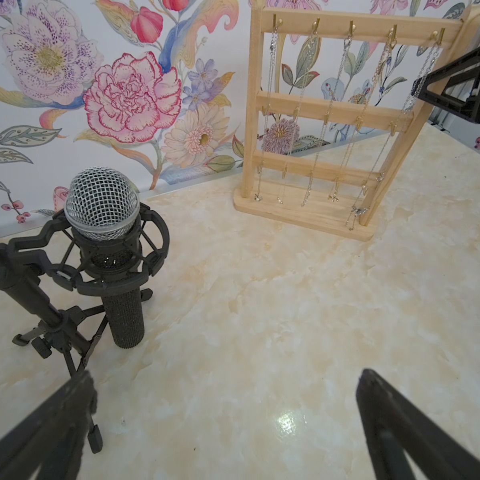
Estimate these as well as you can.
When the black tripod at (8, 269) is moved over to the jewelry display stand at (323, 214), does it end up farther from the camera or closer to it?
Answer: Farther
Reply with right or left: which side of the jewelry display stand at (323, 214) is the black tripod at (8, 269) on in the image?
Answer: Left
